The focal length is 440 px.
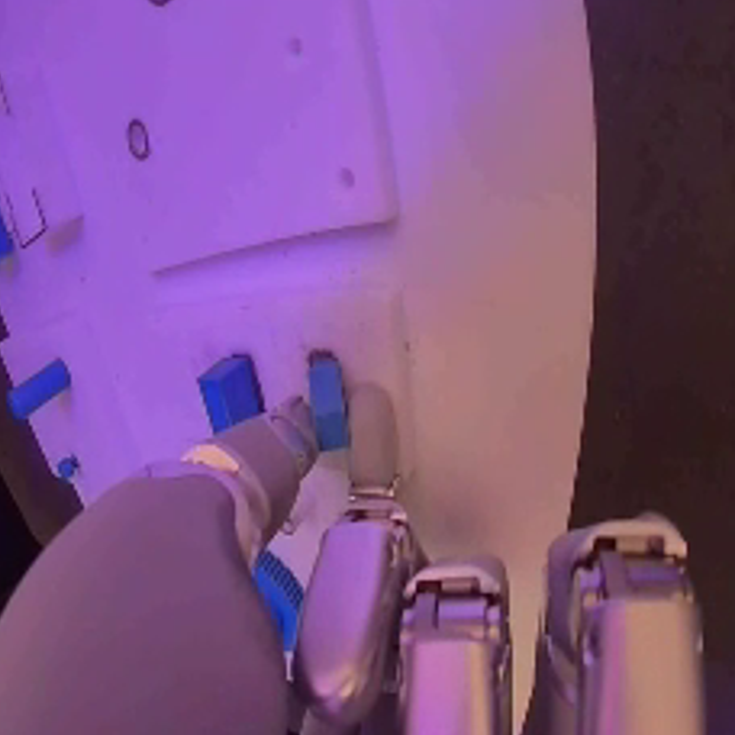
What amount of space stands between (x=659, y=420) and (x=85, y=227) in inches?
9.21

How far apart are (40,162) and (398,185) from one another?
6.43 inches

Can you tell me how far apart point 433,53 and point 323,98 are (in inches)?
1.14

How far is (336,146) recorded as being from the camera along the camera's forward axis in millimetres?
115

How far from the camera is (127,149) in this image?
14.9 cm

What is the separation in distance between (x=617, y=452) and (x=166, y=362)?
0.172 metres

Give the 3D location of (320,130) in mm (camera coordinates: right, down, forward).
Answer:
(-11, -51, 115)

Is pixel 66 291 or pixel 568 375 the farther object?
pixel 66 291

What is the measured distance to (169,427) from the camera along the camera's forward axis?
0.206m

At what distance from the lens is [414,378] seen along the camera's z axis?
0.447ft

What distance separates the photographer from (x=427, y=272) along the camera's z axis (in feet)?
0.403

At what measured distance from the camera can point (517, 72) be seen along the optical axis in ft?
0.315

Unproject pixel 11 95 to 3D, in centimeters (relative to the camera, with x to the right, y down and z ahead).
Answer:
(-15.4, -11.6, 15.4)

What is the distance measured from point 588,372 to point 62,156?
218mm

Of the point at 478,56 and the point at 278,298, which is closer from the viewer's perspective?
the point at 478,56

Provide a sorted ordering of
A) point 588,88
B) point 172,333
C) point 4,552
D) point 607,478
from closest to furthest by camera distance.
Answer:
1. point 588,88
2. point 607,478
3. point 172,333
4. point 4,552

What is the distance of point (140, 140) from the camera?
144 millimetres

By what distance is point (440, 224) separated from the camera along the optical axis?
0.117m

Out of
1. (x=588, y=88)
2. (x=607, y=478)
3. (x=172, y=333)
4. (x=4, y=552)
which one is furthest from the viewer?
(x=4, y=552)

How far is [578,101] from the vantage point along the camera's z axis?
9.3 cm

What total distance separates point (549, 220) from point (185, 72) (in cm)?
11.1

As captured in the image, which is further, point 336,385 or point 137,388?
point 137,388

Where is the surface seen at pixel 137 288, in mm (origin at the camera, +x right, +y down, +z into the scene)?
(-100, -33, 180)
